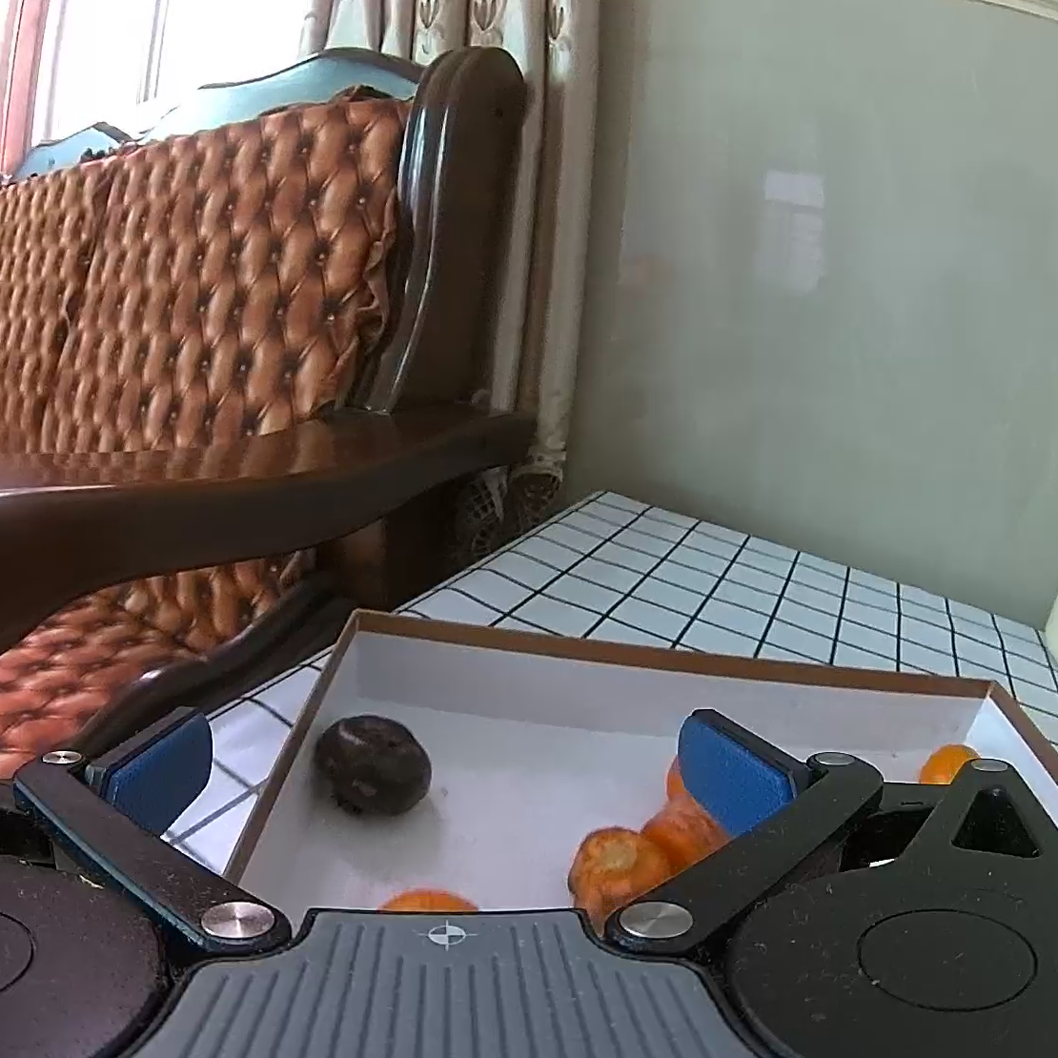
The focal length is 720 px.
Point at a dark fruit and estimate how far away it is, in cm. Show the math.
Pixel: (376, 768)
Opposite edges: (346, 719), (403, 812)
Span in the image = √((403 - 346)² + (812 - 719)²) = 109 px
True span ≈ 4.0 cm
Depth = focal length · true span / span in the image = 720 · 4.0 / 109 = 26.4 cm
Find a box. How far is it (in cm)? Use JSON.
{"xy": [551, 739], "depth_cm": 30.2}
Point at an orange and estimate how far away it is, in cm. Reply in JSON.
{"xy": [948, 760], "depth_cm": 24.9}
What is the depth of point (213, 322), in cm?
61.5
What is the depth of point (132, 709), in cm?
43.6
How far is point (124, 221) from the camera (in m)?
0.72
